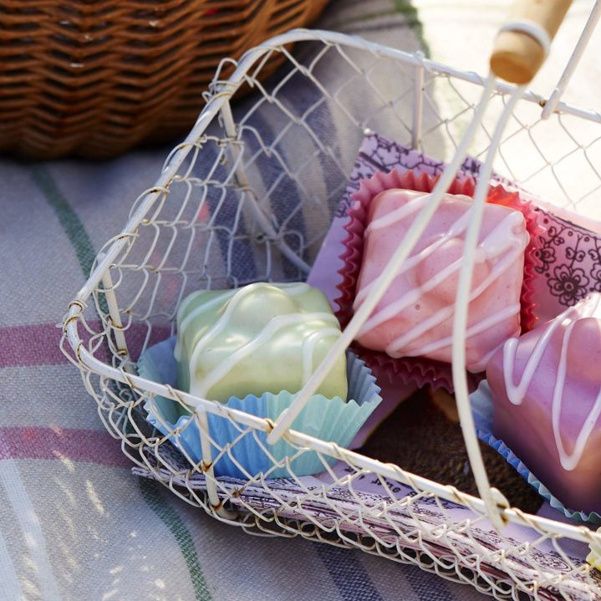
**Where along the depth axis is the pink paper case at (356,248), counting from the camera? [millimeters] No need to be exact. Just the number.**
428

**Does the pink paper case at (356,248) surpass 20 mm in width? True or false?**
true

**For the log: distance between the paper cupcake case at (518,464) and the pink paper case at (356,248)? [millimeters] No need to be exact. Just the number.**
72

